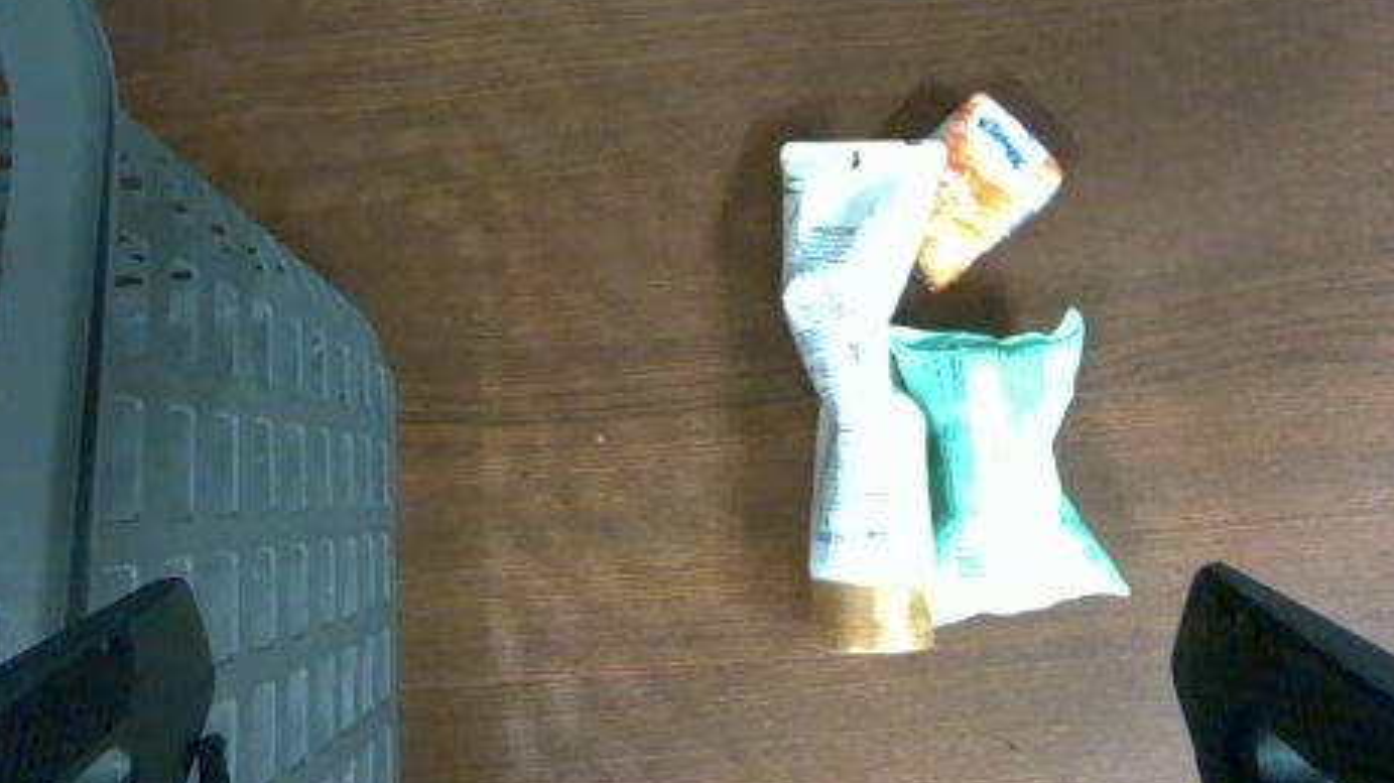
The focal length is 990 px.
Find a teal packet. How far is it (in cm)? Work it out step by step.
Pixel: (1020, 554)
Opposite edges: (990, 340), (1032, 609)
Apparent size = sqrt((1032 - 990)^2 + (609 - 340)^2) = 272 px
Physical size: about 10.4 cm
Depth = focal length * physical size / apparent size = 990 * 10.4 / 272 = 37.9 cm
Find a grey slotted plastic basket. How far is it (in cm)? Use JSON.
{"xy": [61, 388], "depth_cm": 16.5}
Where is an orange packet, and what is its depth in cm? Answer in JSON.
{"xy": [1002, 179], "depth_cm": 41.9}
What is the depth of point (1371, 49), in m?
0.445
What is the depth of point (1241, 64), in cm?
44.8
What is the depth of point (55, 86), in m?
0.175
